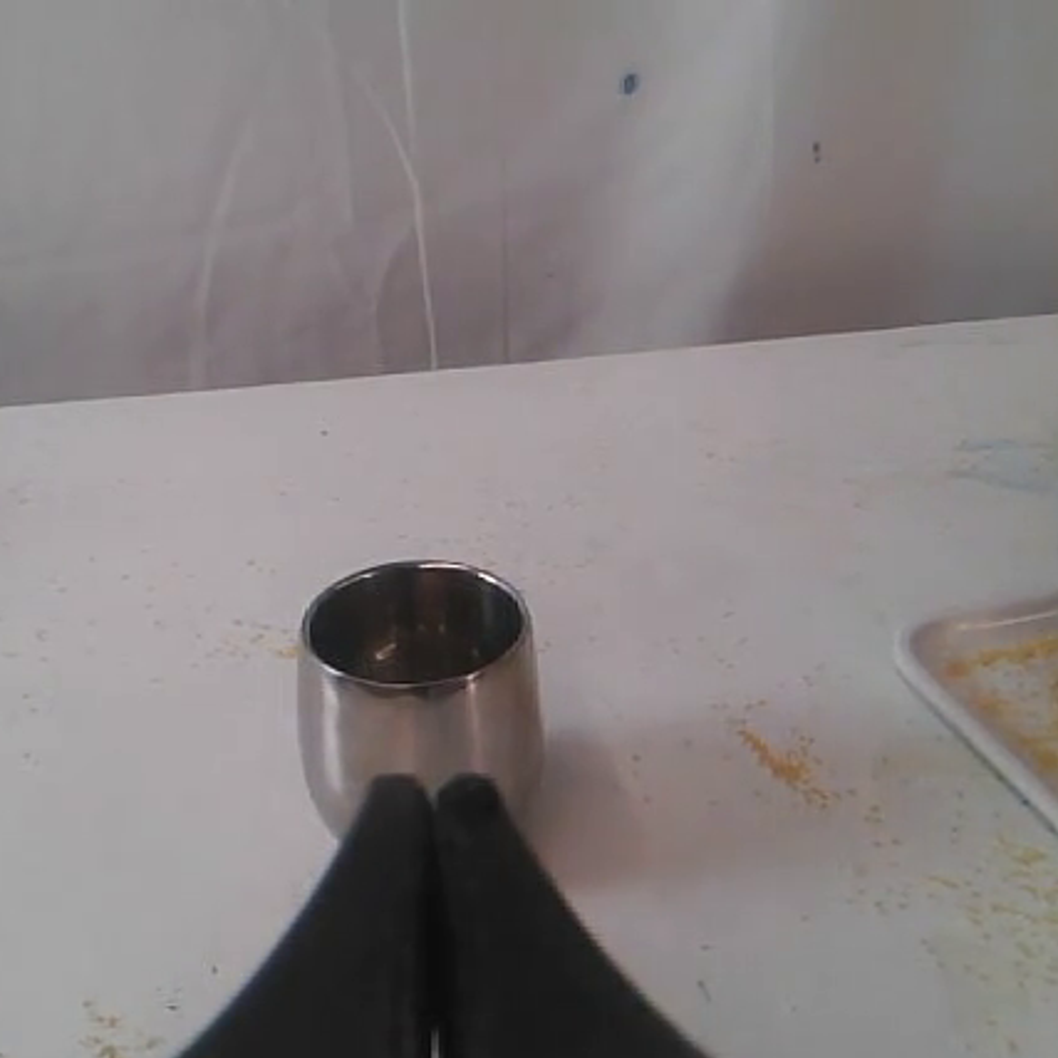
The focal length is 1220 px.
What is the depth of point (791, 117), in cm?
72.6
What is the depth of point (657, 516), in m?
0.554
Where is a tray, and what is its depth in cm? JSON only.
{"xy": [1017, 680], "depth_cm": 43.2}
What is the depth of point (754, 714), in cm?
42.5
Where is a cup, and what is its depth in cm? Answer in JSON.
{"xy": [415, 657], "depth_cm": 38.6}
